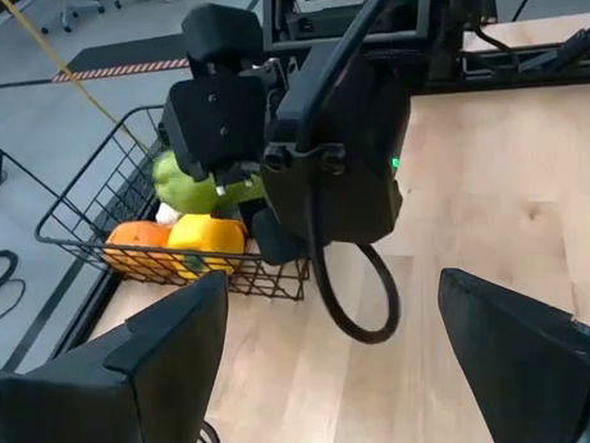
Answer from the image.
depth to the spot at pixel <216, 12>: 27.7 cm.
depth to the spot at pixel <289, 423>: 35.5 cm.
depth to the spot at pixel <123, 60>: 333.4 cm.
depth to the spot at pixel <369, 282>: 42.6 cm.
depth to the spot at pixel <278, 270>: 46.5 cm.
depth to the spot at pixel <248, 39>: 28.6 cm.
